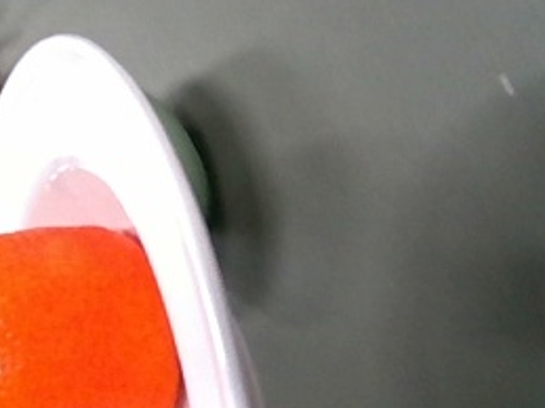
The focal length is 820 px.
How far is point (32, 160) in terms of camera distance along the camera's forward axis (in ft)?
0.738

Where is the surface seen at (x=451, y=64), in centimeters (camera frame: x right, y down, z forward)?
(5.9, -4.6, 27.8)

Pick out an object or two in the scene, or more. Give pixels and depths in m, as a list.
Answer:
- orange (51, 345): 0.187 m

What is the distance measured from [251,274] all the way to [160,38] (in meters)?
0.144

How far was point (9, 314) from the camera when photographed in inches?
7.33

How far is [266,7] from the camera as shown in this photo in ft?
1.208

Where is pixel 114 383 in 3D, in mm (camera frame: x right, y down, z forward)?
(-38, 43, 193)

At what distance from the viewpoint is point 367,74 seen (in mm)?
317

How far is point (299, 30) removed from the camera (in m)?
0.349

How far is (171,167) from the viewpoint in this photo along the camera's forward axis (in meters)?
0.132

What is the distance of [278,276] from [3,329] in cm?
22.8

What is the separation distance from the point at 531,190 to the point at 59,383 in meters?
0.155

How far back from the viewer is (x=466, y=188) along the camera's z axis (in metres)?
0.281

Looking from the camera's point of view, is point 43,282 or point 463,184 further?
point 463,184

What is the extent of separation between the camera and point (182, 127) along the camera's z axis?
0.464 meters

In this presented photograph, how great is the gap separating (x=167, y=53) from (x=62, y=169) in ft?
0.851

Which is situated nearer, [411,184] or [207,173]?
[411,184]
